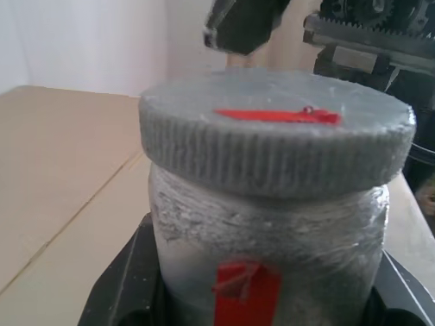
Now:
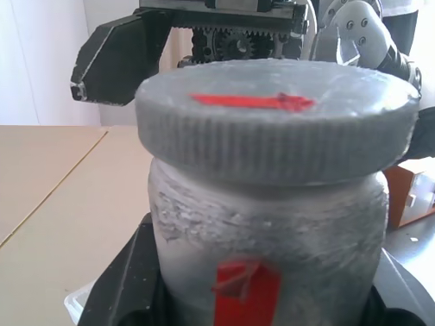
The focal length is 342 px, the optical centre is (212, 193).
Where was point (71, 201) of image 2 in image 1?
[140, 169]
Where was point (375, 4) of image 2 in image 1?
out of view
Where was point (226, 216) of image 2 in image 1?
moved
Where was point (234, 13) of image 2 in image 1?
out of view
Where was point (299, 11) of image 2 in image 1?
out of view
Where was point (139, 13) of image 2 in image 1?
out of view
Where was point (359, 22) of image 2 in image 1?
out of view
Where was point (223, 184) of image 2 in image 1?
moved
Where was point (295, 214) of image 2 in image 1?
moved
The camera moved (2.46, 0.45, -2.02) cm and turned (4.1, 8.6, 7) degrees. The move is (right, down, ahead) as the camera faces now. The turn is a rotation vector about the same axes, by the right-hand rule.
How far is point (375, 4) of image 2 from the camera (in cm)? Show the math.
In image 1: out of view, so can't triangulate
Estimated depth ≈ 24.5 cm
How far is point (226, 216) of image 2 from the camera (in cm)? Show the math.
In image 1: it moved, so can't triangulate
Estimated depth ≈ 5.5 cm
